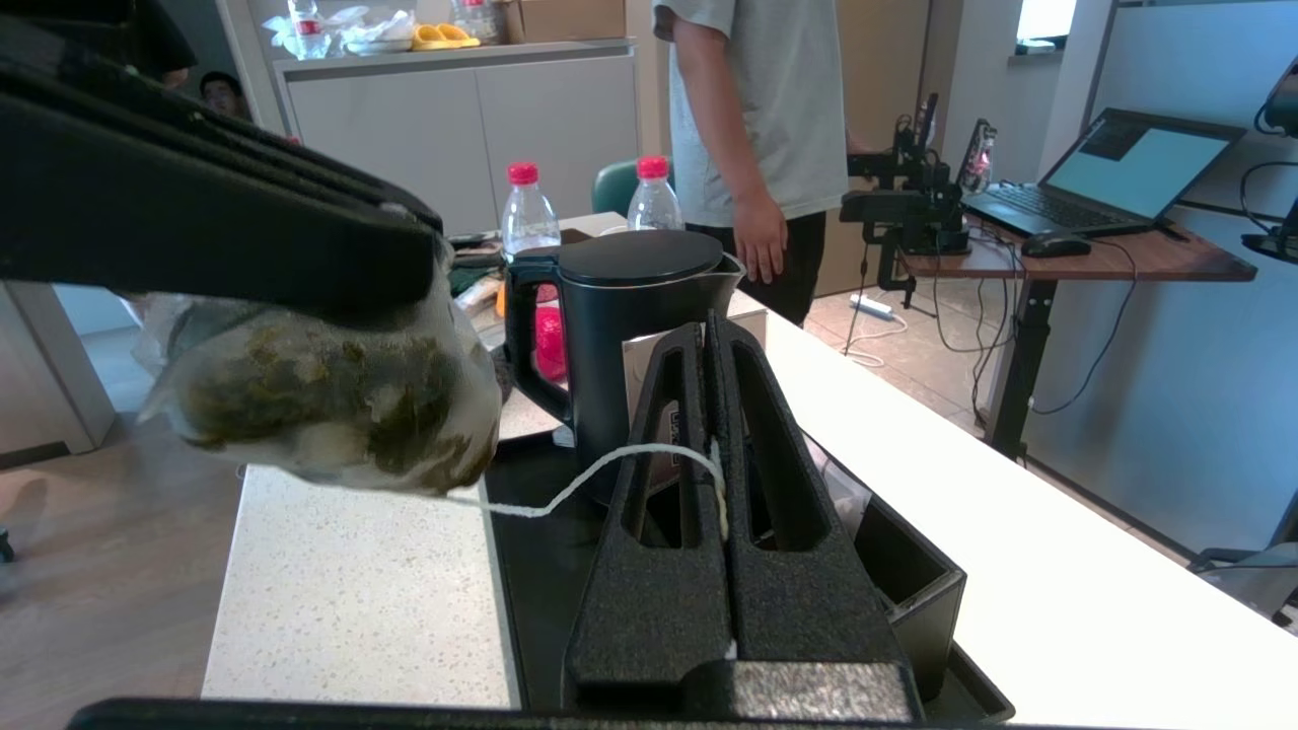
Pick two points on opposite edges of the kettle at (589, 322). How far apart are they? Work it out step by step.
True size ≈ 17.9 cm
Edges: (532, 399), (660, 230)
Size in the image = sqrt((660 - 532)^2 + (399 - 230)^2) = 212 px
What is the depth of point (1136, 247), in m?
1.060
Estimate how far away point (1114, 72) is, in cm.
140.4
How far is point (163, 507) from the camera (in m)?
1.965
